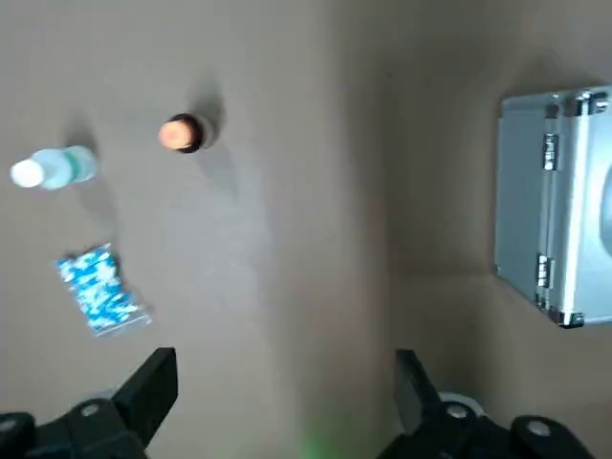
Is the lid at pixel (26, 172) on the left or right of the gripper as seen in the photo? The answer is left.
Depth of the lid at pixel (26, 172) from the viewer in centimetres? 39.8 cm from the camera.
I'd like to know the vertical offset, gripper frame, from my fingers' line to the lid at pixel (26, 172). Use centimetres. 8.7 cm up.
